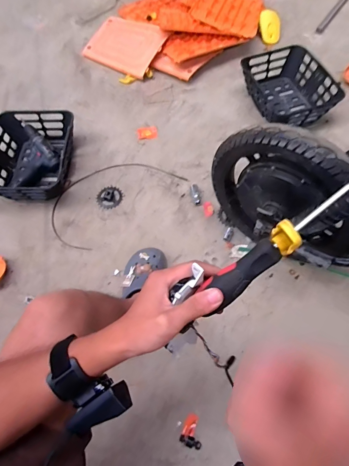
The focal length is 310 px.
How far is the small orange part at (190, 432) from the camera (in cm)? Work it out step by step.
Endpoints: (192, 413), (196, 449)
Physical size: about 8.3 cm
Apparent size = sqrt((196 - 192)^2 + (449 - 413)^2) = 36 px
Distance = focal length * physical size / apparent size = 310 * 8.3 / 36 = 71.5 cm
